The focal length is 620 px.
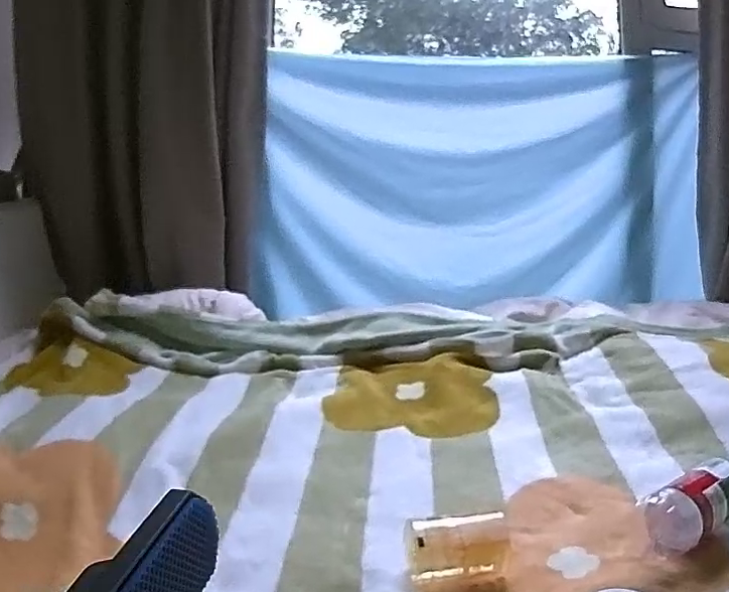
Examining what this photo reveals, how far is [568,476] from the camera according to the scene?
629mm

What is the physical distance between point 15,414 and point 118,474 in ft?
0.660

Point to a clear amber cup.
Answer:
[458,554]

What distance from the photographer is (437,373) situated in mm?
897

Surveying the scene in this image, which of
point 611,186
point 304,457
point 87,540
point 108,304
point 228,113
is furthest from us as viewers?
point 611,186

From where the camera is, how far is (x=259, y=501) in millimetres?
624

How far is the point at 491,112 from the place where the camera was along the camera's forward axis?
1.367 m

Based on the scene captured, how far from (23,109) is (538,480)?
1.318 metres

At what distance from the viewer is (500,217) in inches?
55.09

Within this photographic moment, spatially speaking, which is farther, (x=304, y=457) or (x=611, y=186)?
(x=611, y=186)

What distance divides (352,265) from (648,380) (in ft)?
2.637

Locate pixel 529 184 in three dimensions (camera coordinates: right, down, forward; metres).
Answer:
(0.374, -0.260, 1.384)

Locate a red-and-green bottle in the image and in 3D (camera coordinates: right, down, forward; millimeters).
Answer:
(698,503), at (275, 176, 447)

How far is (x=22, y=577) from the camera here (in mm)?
463

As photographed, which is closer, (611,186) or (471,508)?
(471,508)

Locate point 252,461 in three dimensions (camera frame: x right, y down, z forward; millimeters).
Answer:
(-135, 189, 699)

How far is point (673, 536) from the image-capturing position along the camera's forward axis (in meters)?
0.461

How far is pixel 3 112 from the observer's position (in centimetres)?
125.1

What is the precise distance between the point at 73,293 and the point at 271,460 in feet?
2.765
